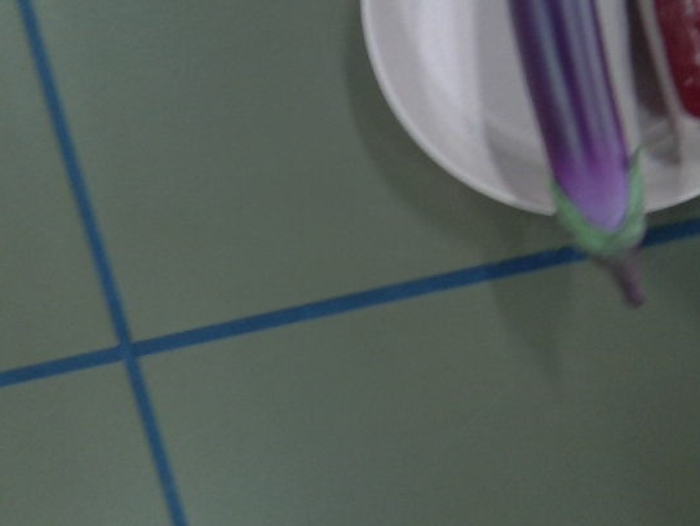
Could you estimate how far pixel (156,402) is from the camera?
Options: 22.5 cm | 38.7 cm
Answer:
38.7 cm
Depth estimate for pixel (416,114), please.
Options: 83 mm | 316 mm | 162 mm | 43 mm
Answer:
316 mm
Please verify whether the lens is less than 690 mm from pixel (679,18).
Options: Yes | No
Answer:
Yes
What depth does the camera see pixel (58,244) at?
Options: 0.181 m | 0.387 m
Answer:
0.387 m
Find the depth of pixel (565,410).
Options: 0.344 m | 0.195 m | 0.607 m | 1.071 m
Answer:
0.344 m
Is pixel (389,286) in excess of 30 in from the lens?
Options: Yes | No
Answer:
No
